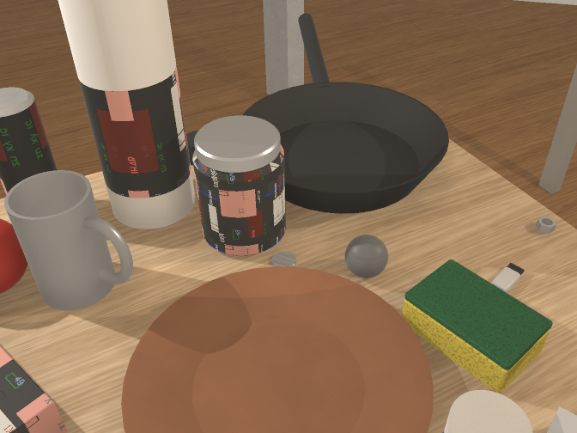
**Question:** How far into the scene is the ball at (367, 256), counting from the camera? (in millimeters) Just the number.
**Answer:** 516

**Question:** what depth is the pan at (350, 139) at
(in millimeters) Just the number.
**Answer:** 723

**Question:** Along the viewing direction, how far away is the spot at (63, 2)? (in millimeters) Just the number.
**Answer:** 469

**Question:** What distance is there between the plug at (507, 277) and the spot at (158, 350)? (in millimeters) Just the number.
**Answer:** 314

